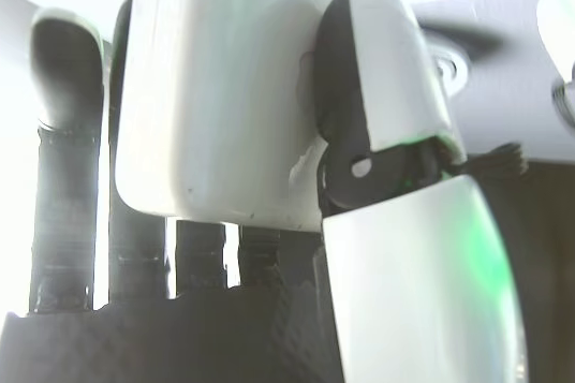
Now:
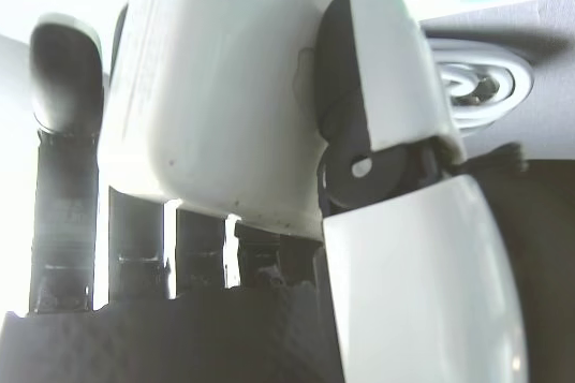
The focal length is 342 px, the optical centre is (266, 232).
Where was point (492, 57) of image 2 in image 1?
[438, 49]
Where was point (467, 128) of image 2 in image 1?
hidden
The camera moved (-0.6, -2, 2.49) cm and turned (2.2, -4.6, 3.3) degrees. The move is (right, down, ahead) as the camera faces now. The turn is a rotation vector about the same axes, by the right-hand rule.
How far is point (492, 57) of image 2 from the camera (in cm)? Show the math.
Match in image 1: (438, 49)
Lens distortion: too large to triangulate
Depth by eye ≈ 17.9 cm
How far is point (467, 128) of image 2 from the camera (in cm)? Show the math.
Match in image 1: hidden, so can't triangulate
Depth by eye ≈ 23.0 cm
